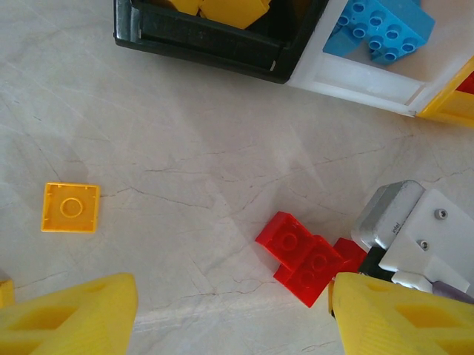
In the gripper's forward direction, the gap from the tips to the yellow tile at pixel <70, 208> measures 92 mm.
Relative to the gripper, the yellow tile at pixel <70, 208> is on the left.
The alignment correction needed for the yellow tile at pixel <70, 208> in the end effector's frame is 105 mm left and 27 mm down.
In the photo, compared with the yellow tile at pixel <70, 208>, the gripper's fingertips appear lower.
